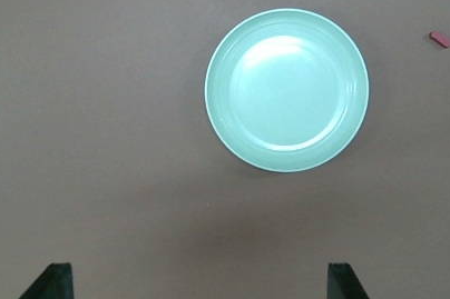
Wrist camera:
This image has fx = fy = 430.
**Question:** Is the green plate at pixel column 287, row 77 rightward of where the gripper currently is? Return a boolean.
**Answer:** True

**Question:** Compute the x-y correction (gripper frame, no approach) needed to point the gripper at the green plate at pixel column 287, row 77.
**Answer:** Right: 8.3 centimetres and up: 6.9 centimetres

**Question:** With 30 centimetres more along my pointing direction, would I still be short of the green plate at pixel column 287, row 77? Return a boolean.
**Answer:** True

